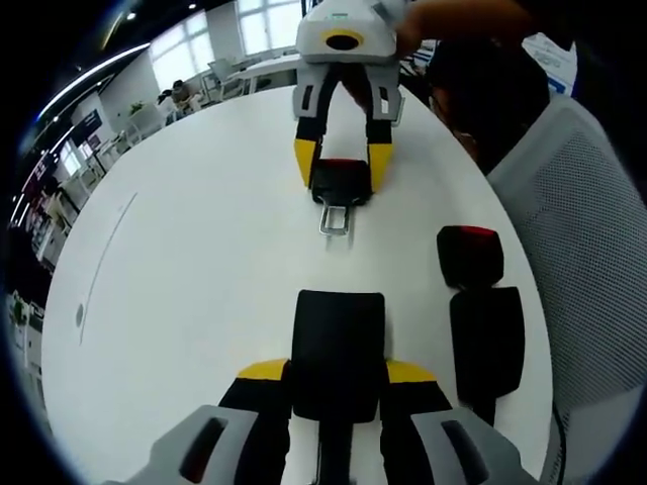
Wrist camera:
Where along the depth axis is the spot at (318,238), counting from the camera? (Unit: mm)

178 mm

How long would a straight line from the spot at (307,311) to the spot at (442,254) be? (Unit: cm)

10.5 cm

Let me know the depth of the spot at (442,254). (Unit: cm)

14.5 cm

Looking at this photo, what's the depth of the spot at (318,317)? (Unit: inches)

4.2 in

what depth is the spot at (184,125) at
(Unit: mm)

406 mm

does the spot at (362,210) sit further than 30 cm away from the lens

no

